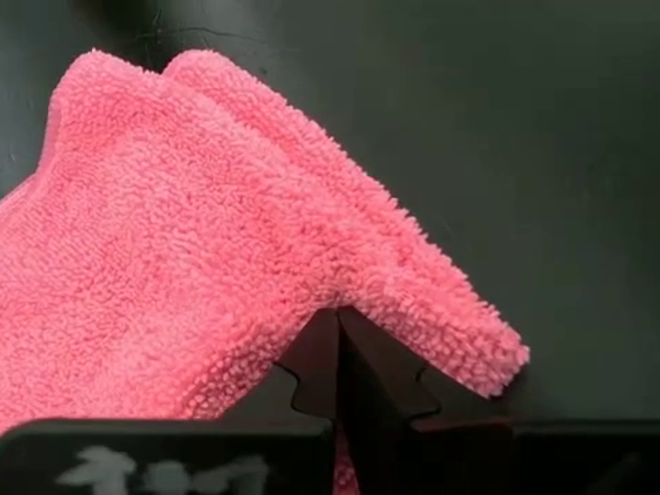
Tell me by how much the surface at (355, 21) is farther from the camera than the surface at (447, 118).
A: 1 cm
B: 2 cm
B
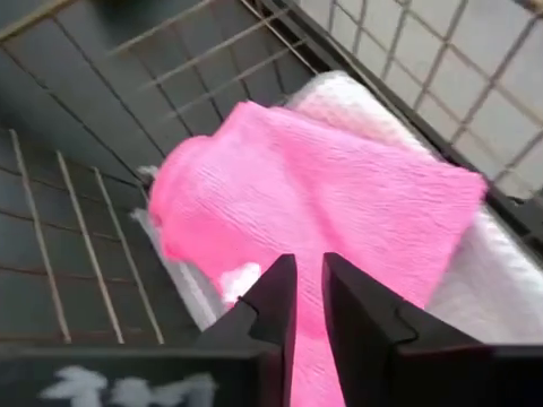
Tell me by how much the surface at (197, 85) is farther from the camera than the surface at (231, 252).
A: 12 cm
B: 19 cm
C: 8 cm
A
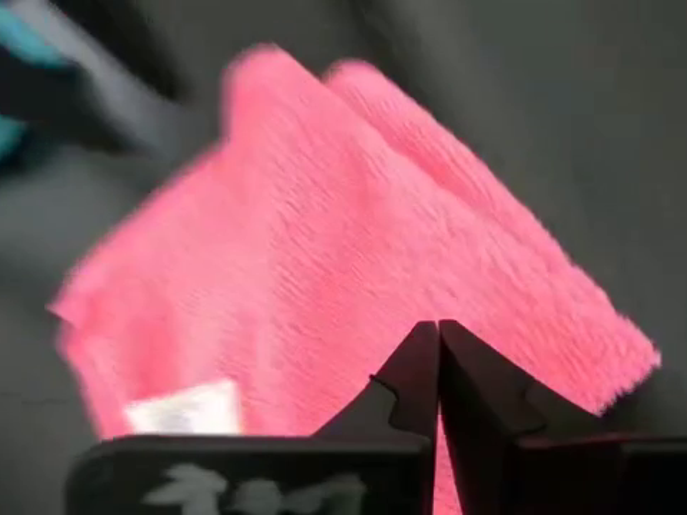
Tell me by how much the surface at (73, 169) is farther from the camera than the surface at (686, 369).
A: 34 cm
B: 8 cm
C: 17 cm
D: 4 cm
C
